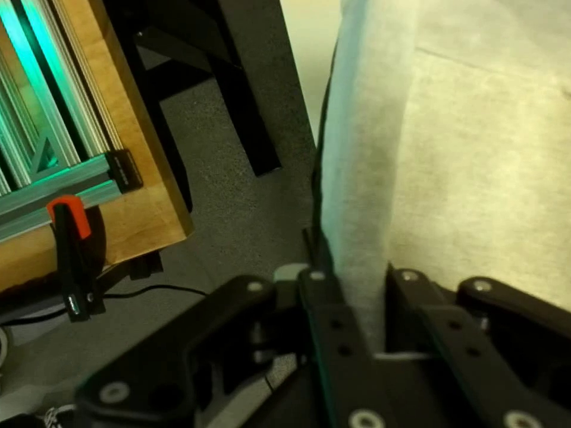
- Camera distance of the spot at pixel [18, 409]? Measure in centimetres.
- 153.4 cm
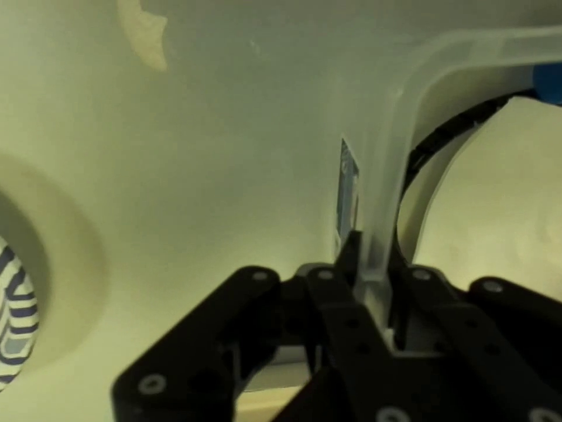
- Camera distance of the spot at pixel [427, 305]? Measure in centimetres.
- 10.9 cm
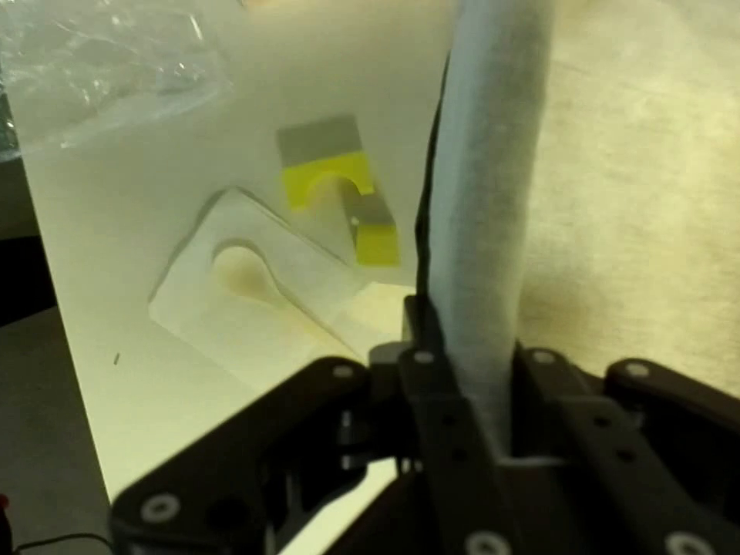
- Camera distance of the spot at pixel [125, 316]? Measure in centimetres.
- 43.4 cm
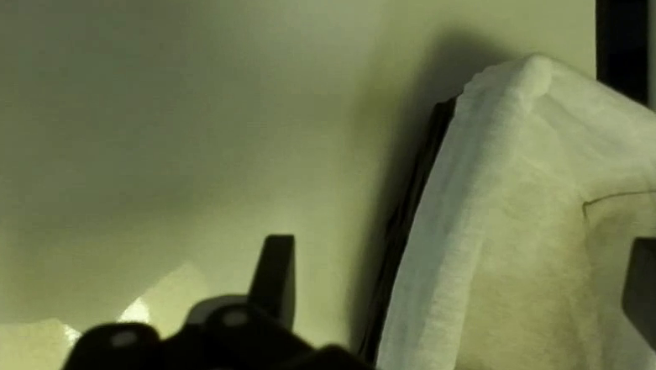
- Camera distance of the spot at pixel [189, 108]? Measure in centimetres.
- 30.2 cm
